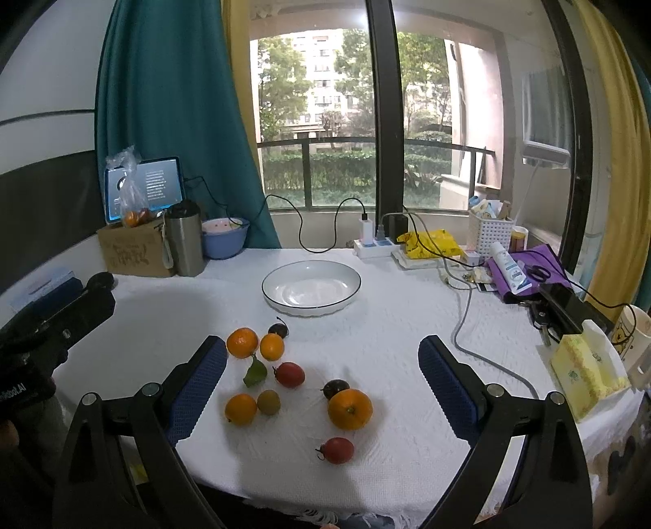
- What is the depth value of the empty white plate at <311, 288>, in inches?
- The depth is 18.0 inches.
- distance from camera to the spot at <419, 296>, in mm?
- Somewhere near 417 millimetres.
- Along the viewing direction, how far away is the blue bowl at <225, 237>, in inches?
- Looks like 22.0 inches.
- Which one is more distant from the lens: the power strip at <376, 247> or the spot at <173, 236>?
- The power strip at <376, 247> is deeper.
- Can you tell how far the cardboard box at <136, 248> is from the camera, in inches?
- It's about 18.8 inches away.
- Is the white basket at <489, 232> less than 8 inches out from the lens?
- No.
